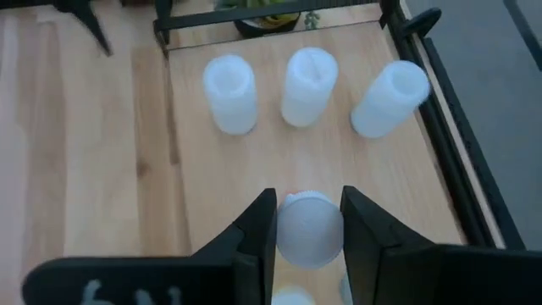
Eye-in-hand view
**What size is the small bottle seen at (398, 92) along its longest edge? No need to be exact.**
roughly 6 centimetres

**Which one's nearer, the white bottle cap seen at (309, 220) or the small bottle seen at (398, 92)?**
the white bottle cap

